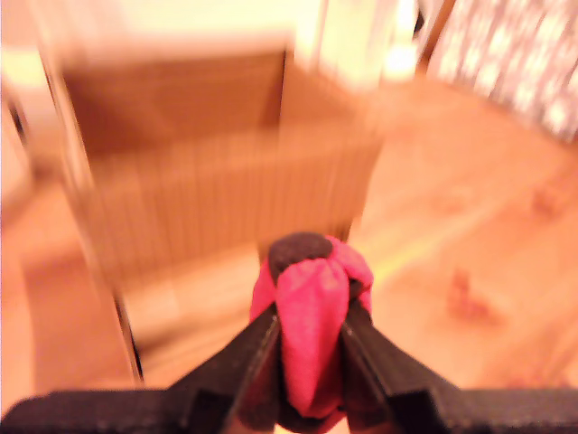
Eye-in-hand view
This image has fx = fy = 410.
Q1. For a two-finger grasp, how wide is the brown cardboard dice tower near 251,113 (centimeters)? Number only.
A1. 14.3

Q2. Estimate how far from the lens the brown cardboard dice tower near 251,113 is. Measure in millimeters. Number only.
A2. 291

